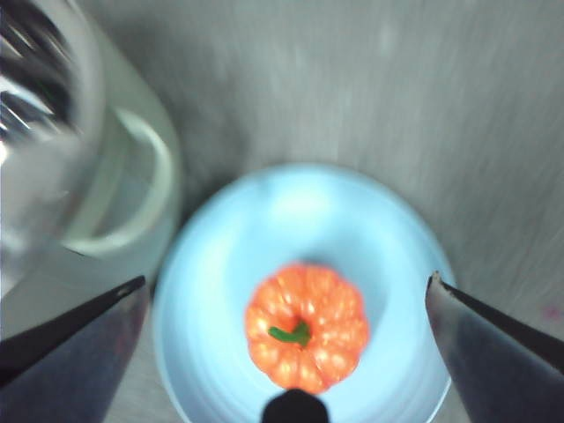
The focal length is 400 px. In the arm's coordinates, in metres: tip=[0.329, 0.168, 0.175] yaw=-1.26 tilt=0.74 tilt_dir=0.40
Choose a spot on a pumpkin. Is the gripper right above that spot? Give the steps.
Pumpkin: at (306, 327)
Spot straight below the gripper: (301, 319)
Offset right in the image: about 0.003 m
Offset up in the image: about -0.004 m
Image right, in the arm's axes = (cos(yaw), sin(yaw)) = (cos(-1.26), sin(-1.26)) = (0.306, -0.952)
Image up, in the arm's axes = (-sin(yaw), cos(yaw)) = (0.952, 0.306)
Move = offset right * image right + offset up * image up = 0.003 * (0.306, -0.952) + (-0.004) * (0.952, 0.306) = (-0.003, -0.004) m
New position = tip + move = (0.329, 0.168) + (-0.003, -0.004) = (0.326, 0.164) m
Distance to move = sqrt((-0.003)^2 + (-0.004)^2) = 0.005 m
Lined up (within 0.02 m)? 0.005 < 0.02, so yes
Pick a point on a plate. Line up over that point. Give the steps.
Plate: at (282, 212)
Spot straight below the gripper: (301, 319)
Offset right in the image: about -0.016 m
Offset up in the image: about 0.086 m
Image right, in the arm's axes = (cos(yaw), sin(yaw)) = (cos(-1.26), sin(-1.26)) = (0.306, -0.952)
Image up, in the arm's axes = (-sin(yaw), cos(yaw)) = (0.952, 0.306)
Move = offset right * image right + offset up * image up = -0.016 * (0.306, -0.952) + 0.086 * (0.952, 0.306) = (0.077, 0.042) m
New position = tip + move = (0.329, 0.168) + (0.077, 0.042) = (0.406, 0.210) m
Distance to move = sqrt(0.077^2 + 0.042^2) = 0.088 m
Already lined up (within 0.02 m)? 0.088 >= 0.02, so no
